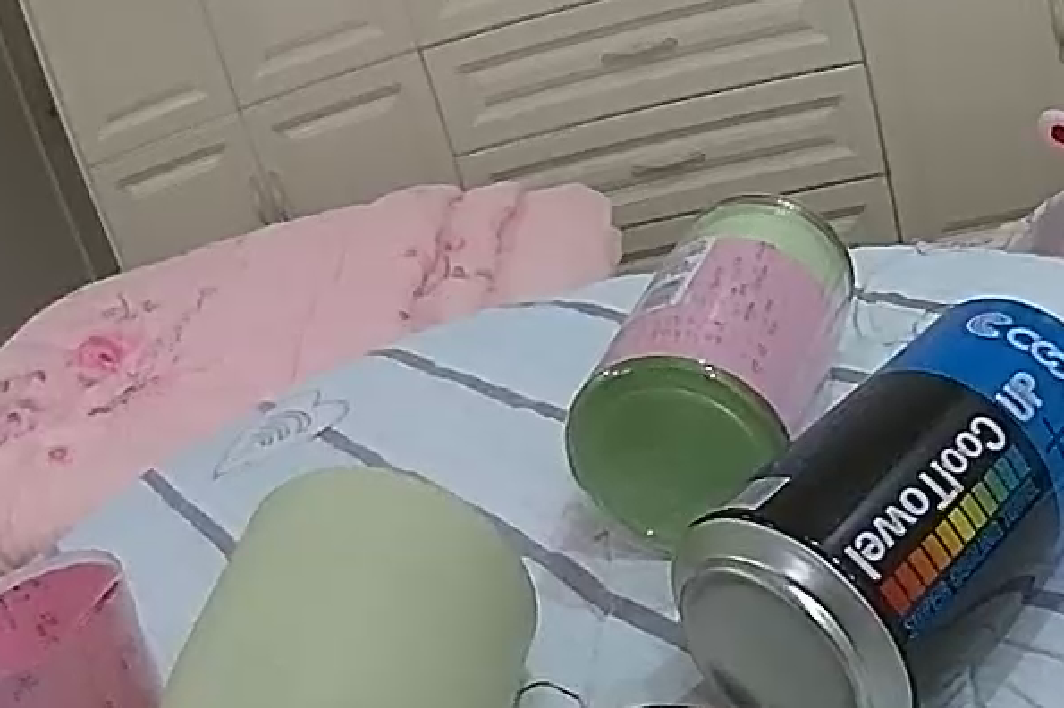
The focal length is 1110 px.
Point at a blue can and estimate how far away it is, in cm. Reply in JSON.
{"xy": [843, 592], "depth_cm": 20.8}
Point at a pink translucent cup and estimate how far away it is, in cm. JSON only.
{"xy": [38, 673], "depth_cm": 23.4}
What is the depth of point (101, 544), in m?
0.440
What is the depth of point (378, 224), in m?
1.507
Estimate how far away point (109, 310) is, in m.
1.433
